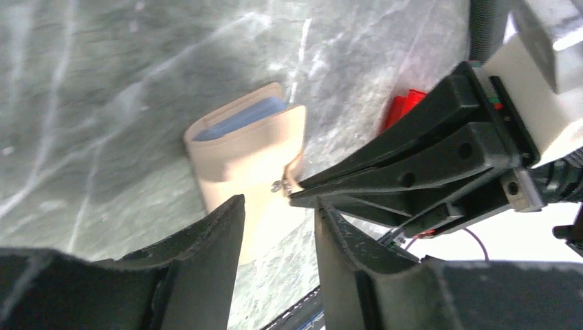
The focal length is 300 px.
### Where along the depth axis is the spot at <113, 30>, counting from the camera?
11.9 cm.

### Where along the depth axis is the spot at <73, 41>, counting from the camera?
11.2 cm.

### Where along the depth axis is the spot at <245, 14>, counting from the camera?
16.1 cm.

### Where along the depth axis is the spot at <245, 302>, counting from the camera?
28.4 cm.

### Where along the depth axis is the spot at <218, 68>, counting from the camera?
16.2 cm.

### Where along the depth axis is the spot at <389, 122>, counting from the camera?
35.5 cm.

